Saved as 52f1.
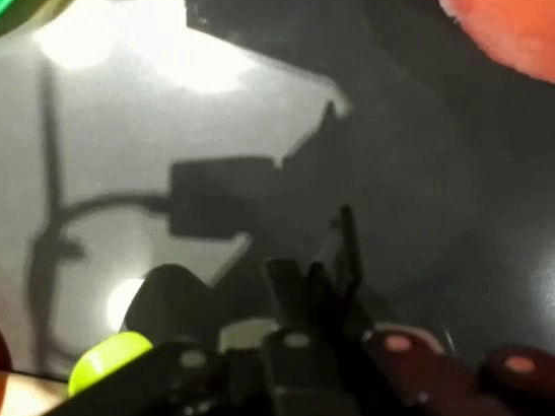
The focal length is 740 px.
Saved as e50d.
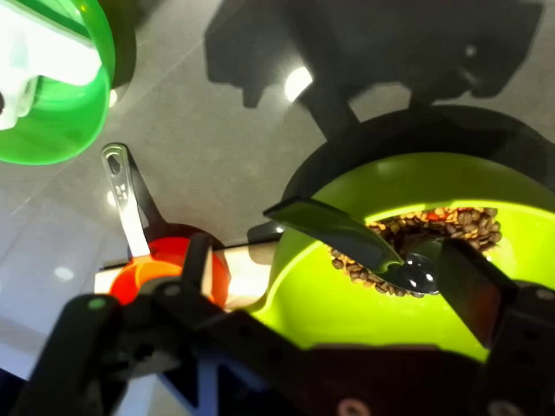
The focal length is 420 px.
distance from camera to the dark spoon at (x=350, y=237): 8 inches
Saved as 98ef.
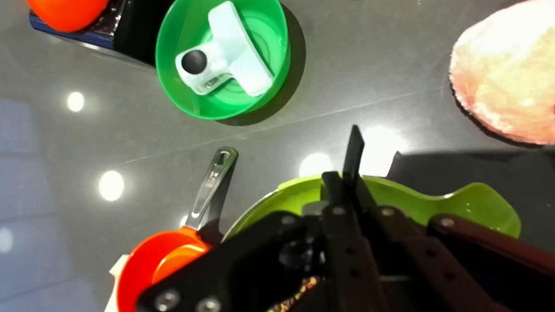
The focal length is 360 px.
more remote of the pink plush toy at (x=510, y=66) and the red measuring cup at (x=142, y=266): the red measuring cup
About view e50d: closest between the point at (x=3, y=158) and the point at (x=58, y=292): the point at (x=3, y=158)
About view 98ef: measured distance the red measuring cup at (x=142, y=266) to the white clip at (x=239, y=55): 8 inches
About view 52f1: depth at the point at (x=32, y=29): 11 inches
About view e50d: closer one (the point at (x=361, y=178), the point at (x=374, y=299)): the point at (x=361, y=178)
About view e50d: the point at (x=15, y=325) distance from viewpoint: 18 inches
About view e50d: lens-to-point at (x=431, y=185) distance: 9 inches
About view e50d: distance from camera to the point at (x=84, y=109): 10 inches
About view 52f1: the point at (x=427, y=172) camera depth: 12 inches
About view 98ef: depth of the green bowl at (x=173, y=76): 13 inches
